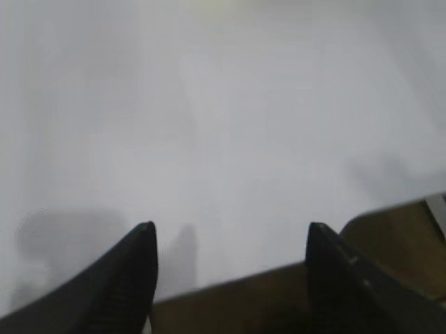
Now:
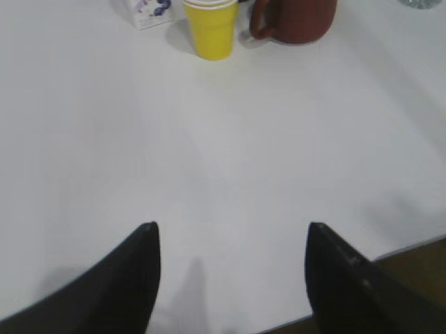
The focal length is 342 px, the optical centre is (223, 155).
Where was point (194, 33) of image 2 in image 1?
out of view
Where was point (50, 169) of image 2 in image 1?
[38, 101]
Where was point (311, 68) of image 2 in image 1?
[317, 16]
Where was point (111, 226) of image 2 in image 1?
[101, 164]
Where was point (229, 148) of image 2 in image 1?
[225, 94]
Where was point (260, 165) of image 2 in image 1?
[256, 114]
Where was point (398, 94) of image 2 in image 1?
[402, 51]
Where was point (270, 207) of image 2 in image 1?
[262, 157]
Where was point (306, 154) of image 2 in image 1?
[302, 107]
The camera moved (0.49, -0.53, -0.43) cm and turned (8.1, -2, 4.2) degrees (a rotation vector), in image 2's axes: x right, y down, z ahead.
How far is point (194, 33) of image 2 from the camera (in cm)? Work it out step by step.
In image 1: out of view, so can't triangulate
Depth ≈ 40.6 cm
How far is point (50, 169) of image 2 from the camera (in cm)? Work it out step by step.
In image 1: (38, 101)
Lens distortion: small
Corrected for the turn = (38, 101) rotated by (-8.1, 2, -4.2) degrees = (53, 163)
Disparity in y = 163 − 169 = -6 px, too small to triangulate
Depth ≈ 33.8 cm
